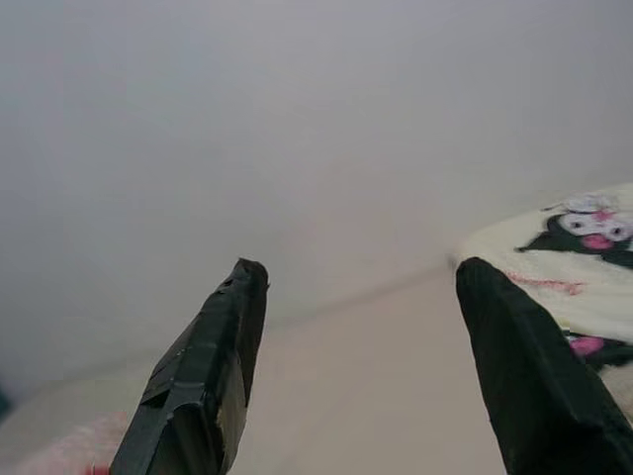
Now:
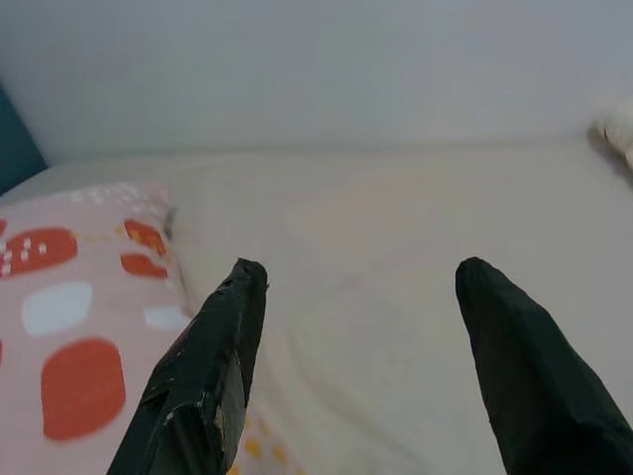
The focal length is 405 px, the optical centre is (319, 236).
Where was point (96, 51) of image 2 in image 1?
[56, 300]
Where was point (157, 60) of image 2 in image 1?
[108, 295]
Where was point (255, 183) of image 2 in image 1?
hidden
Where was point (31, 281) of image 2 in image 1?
out of view
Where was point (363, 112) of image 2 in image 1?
[281, 291]
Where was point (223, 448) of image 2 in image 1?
on the gripper
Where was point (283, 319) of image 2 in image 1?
out of view
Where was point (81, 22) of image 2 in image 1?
[41, 282]
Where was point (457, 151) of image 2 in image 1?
[361, 304]
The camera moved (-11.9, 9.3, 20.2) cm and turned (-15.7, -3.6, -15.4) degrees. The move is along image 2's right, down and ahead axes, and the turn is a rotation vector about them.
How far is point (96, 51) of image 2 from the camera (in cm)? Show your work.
In image 1: (56, 300)
Lens distortion: small
Without the rotation = (56, 300) rotated by (15.7, 3.6, 15.4) degrees = (94, 122)
Parallax in y = 122 − 51 = 71 px
Pixels from centre = 122 − 236 = -114 px
Depth = (focal length × move down − pixels from centre × move ahead) ÷ parallax = (405 × 9.3 − (-114) × 20.2) ÷ 71 = (3766.5 − (-2302.8)) ÷ 71 = 6069.3 ÷ 71 = 85.5 cm
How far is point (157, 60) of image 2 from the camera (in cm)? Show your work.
In image 1: (108, 295)
Lens distortion: small
Without the rotation = (108, 295) rotated by (15.7, 3.6, 15.4) degrees = (143, 130)
Parallax in y = 130 − 60 = 70 px
Pixels from centre = 130 − 236 = -106 px
Depth = (focal length × move down − pixels from centre × move ahead) ÷ parallax = (405 × 9.3 − (-106) × 20.2) ÷ 70 = (3766.5 − (-2141.2)) ÷ 70 = 5907.7 ÷ 70 = 84.4 cm
